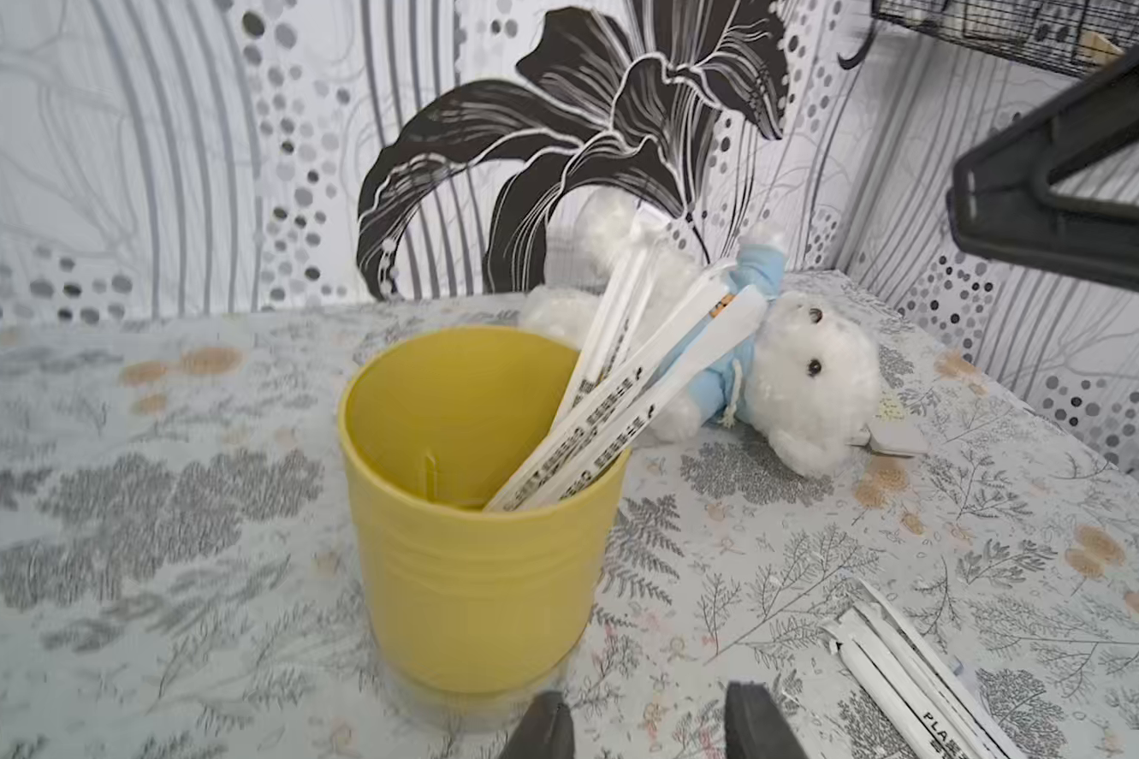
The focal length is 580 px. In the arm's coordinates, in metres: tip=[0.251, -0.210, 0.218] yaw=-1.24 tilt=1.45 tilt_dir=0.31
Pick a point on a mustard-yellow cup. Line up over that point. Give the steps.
Mustard-yellow cup: at (481, 585)
Where the gripper would land: below the picture
Gap right in the picture ≈ -0.041 m
Gap up in the picture ≈ 0.086 m
Picture right, in the arm's axes = (cos(yaw), sin(yaw)) = (cos(-1.24), sin(-1.24)) = (0.325, -0.946)
Picture up, in the arm's axes = (-sin(yaw), cos(yaw)) = (0.946, 0.325)
Move = gap right × picture right + gap up × picture up = -0.041 × (0.325, -0.946) + 0.086 × (0.946, 0.325) = (0.068, 0.067) m
Target = tip + move = (0.251, -0.210) + (0.068, 0.067) = (0.319, -0.143) m
Length of the move = √(0.068² + 0.067²) = 0.095 m
Already lined up (within 0.02 m)? 0.095 ≥ 0.02, so no
